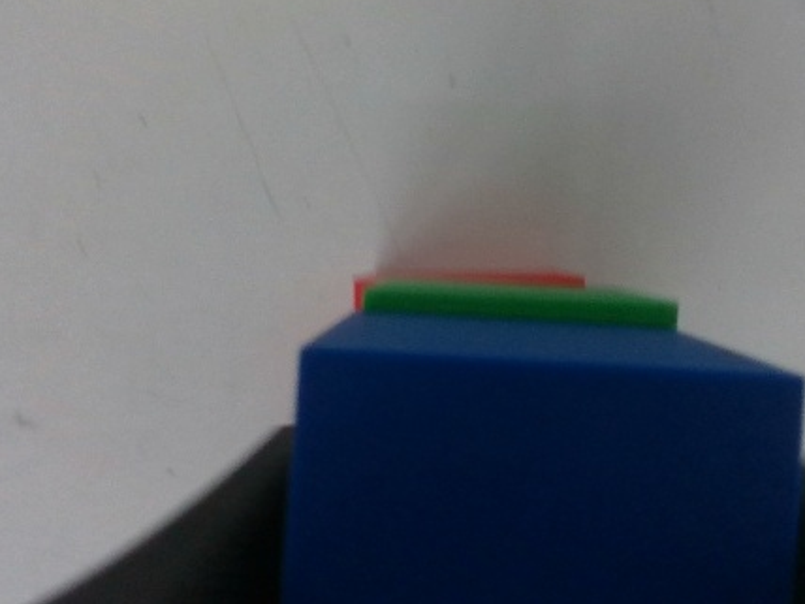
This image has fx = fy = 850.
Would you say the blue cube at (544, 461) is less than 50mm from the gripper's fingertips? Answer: Yes
